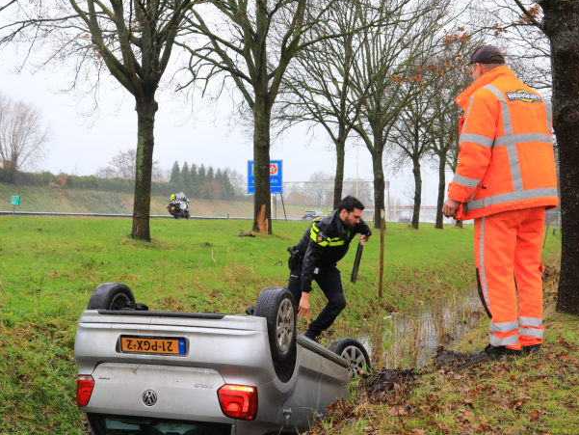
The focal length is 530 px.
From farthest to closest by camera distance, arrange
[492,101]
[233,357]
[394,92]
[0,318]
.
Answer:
[394,92], [0,318], [492,101], [233,357]

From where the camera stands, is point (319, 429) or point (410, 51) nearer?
point (319, 429)

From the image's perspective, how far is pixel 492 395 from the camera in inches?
129

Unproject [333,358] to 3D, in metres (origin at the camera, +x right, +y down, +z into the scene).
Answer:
(0.35, 1.11, 4.18)

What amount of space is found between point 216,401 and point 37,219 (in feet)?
55.2

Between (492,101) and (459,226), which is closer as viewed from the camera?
(492,101)

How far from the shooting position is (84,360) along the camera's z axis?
10.0 feet

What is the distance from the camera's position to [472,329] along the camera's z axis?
347 inches

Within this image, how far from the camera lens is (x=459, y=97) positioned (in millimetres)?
4525

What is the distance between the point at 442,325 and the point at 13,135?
162ft

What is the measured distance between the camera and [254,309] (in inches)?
125

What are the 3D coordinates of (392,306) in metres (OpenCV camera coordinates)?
(2.13, 1.83, 10.96)

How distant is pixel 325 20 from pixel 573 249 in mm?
11584

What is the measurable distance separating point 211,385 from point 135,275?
6073 millimetres

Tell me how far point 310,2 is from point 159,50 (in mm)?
5237

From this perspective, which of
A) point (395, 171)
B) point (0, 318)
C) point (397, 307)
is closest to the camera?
point (0, 318)

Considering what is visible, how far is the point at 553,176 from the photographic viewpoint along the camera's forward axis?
4.30 metres

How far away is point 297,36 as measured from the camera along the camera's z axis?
55.3ft

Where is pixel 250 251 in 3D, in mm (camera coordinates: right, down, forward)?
(-960, 845, 13283)

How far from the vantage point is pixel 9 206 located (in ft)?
137

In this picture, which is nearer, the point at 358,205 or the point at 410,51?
the point at 358,205

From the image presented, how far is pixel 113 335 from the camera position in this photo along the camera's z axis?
3.01m

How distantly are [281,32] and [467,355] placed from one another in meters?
17.0
